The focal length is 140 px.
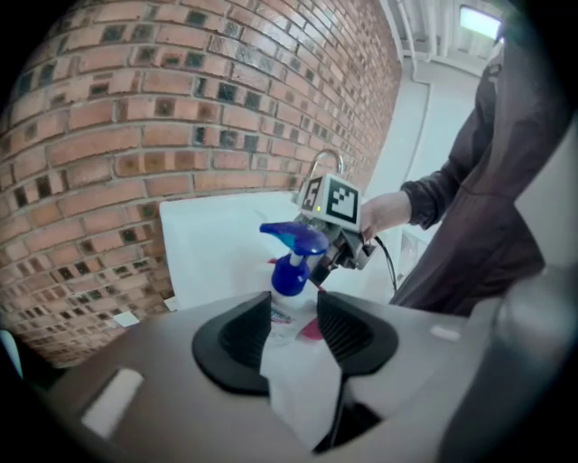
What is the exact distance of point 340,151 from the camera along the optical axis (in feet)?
2.368

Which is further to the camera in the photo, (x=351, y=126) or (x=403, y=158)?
(x=403, y=158)

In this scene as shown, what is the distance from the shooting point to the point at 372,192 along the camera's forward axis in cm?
146.4

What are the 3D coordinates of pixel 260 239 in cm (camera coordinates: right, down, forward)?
(-8.0, 2.7, 35.3)

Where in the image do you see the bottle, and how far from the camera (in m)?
(291, 272), 0.105 m

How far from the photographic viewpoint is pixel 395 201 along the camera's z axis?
0.189m

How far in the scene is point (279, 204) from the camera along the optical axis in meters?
0.527

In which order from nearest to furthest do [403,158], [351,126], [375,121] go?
[351,126] → [375,121] → [403,158]

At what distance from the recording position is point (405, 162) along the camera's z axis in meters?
1.147

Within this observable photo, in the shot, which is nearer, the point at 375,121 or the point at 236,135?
the point at 236,135

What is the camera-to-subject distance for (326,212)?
6.34 inches

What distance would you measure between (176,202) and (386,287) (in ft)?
1.917

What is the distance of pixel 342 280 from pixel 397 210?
184 millimetres

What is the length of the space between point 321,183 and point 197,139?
328 millimetres

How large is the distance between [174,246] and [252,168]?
0.327 metres

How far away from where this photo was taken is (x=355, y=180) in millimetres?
1109

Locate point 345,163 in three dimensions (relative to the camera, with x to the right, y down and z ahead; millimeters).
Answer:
(371, -448, 838)

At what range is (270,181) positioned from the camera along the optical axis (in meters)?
0.507
